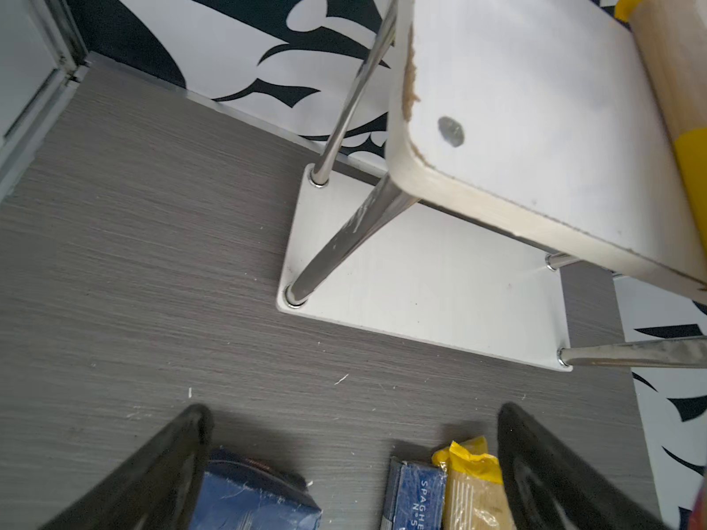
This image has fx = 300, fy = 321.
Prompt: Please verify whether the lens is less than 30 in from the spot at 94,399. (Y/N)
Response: Y

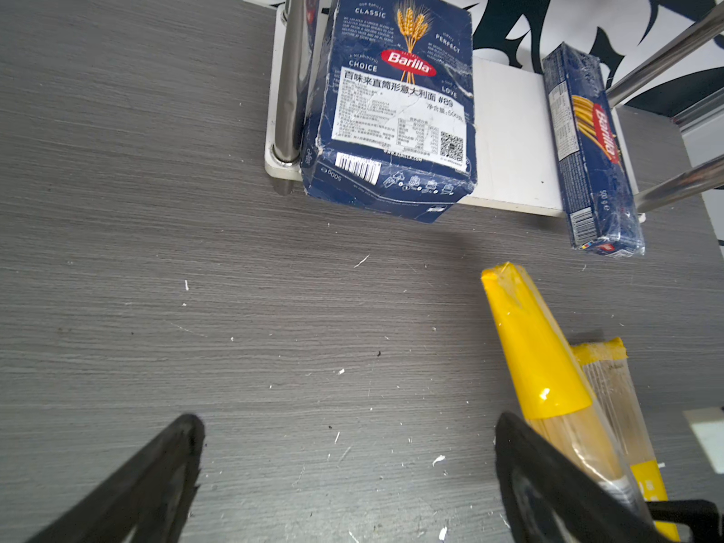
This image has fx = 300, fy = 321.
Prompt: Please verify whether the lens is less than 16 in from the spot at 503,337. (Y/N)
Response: Y

